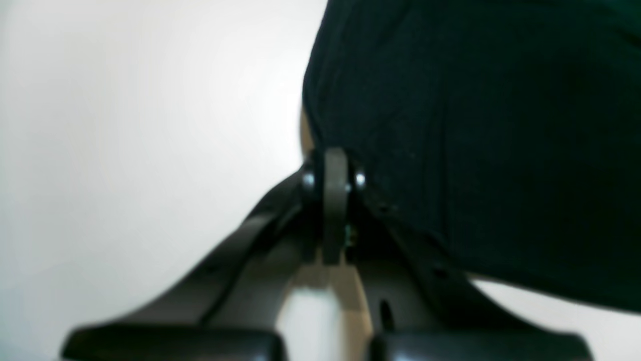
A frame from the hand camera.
Find which of pixel <588, 240> and pixel <38, 268> lies farther from the camera.
Options: pixel <38, 268> | pixel <588, 240>
pixel <588, 240>
Has the black cloth at <475, 126> got more than 0.07 m of space between it and the camera?
Options: No | Yes
Yes
Say the depth of pixel <14, 75>.
Options: 0.287 m | 0.143 m
0.143 m
Let me know the depth of pixel <169, 60>.
Options: 0.149 m | 0.083 m
0.149 m
From the camera's point of view, is pixel <12, 264> more than 0.06 m away?
Options: Yes | No
Yes
How far does the camera sit from pixel <418, 123>?
Options: 0.108 m | 0.151 m
0.151 m
Pixel <278, 143> is less than 0.09 m from camera, true?
Options: Yes | No
No
